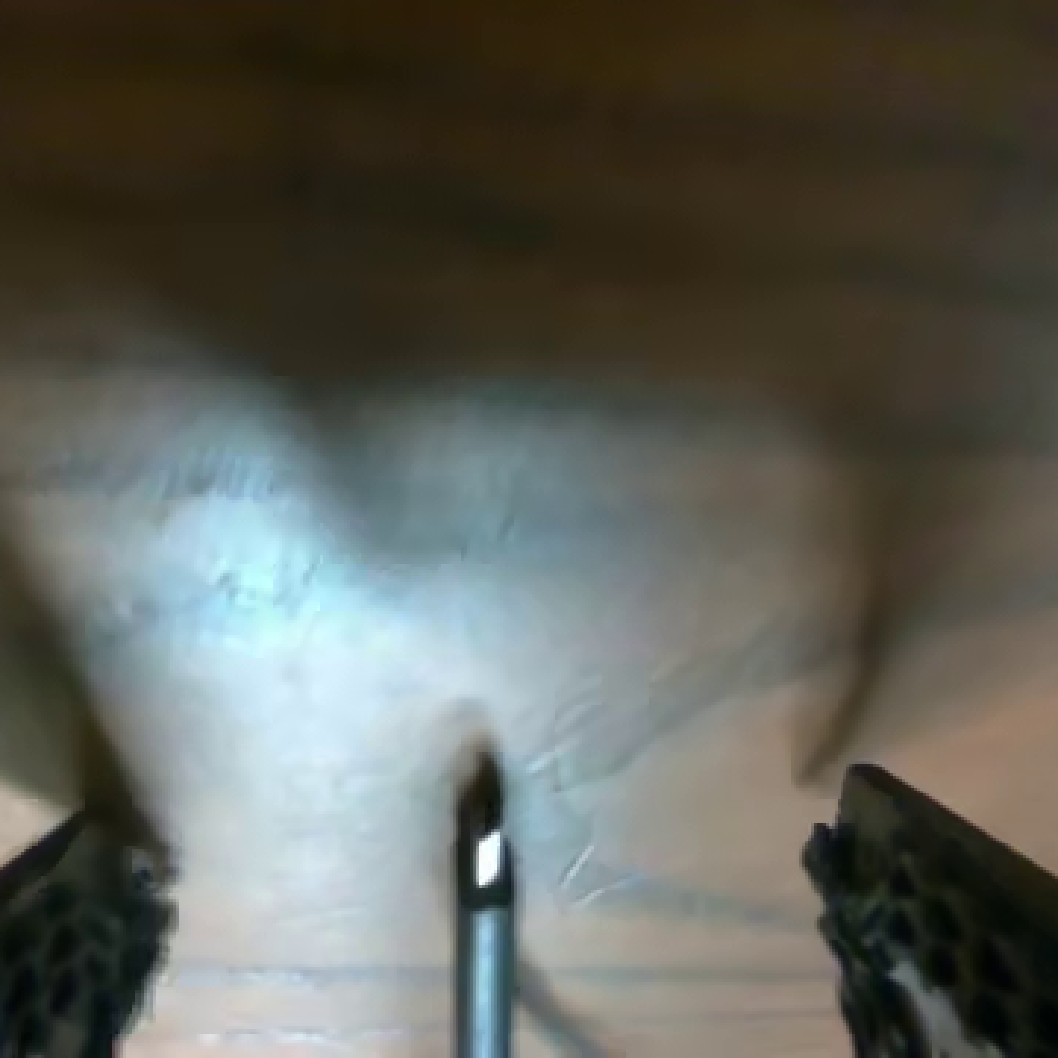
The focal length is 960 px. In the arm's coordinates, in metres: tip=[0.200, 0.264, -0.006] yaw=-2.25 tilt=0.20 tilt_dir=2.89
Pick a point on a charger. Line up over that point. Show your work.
Charger: pixel (483, 894)
Going straight down, the gripper lands at: (444, 805)
Offset right in the image ≈ 0.004 m
Offset up in the image ≈ -0.013 m
Image right, in the arm's axes = (cos(yaw), sin(yaw)) = (cos(-2.25), sin(-2.25)) = (-0.628, -0.778)
Image up, in the arm's axes = (-sin(yaw), cos(yaw)) = (0.778, -0.628)
Move = offset right × image right + offset up × image up = 0.004 × (-0.628, -0.778) + (-0.013) × (0.778, -0.628) = (-0.013, 0.005) m
Target = tip + move = (0.200, 0.264) + (-0.013, 0.005) = (0.187, 0.269) m
Distance to move = √((-0.013)² + 0.005²) = 0.014 m
Already lined up (within 0.02 m)? 0.014 < 0.02, so yes
